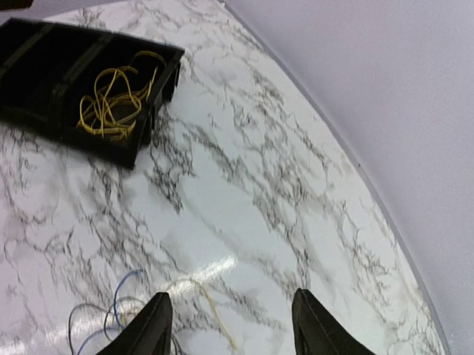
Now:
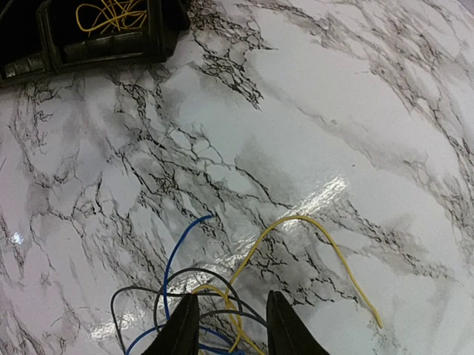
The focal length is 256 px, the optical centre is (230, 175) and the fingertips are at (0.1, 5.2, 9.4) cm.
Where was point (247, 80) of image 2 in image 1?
[176, 194]
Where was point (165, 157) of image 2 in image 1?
[119, 229]
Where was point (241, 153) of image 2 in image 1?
[164, 238]
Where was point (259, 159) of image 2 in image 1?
[174, 244]
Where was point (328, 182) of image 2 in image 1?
[210, 263]
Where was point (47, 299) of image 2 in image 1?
[10, 305]
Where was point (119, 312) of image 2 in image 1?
[73, 320]
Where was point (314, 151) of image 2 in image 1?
[206, 245]
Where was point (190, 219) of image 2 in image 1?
[129, 270]
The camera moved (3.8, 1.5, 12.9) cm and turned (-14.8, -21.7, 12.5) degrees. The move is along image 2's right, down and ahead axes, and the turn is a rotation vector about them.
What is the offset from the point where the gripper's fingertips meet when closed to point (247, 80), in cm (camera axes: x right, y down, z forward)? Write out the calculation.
Match in image 1: (176, 194)
Lens distortion: too large to triangulate
Depth ≈ 18.5 cm
Right of the camera ≈ 1.3 cm
Down from the camera ≈ -7.2 cm
From the fingertips = (right, down, depth) - fingertips = (1.3, -7.2, 18.5) - (0.1, 5.2, 9.4) = (1.2, -12.4, 9.1) cm
Would the fingertips close on that exact spot? no
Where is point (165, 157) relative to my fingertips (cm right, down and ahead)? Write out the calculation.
Match in image 1: (119, 229)
Lens distortion: too large to triangulate
Depth ≈ 18.1 cm
Right of the camera = (x - centre x) × depth / focal length = (165 - 230) × 18.1 / 256 = -4.6 cm
Down from the camera = (y - centre y) × depth / focal length = (157 - 175) × 18.1 / 256 = -1.3 cm
From the fingertips = (right, down, depth) - fingertips = (-4.6, -1.3, 18.1) - (0.1, 5.2, 9.4) = (-4.7, -6.5, 8.7) cm
Would the fingertips close on that exact spot? no
